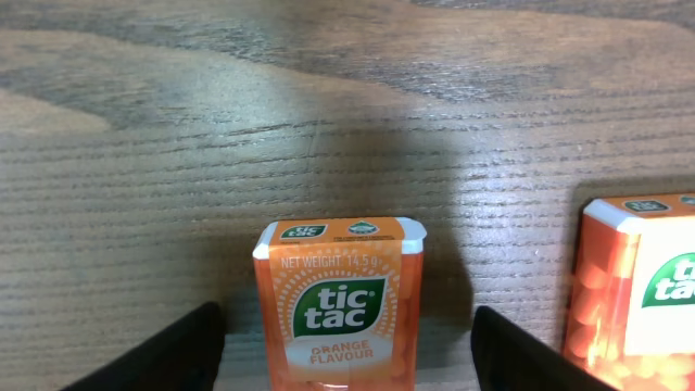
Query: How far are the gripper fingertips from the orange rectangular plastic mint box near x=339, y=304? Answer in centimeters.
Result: about 2.0 cm
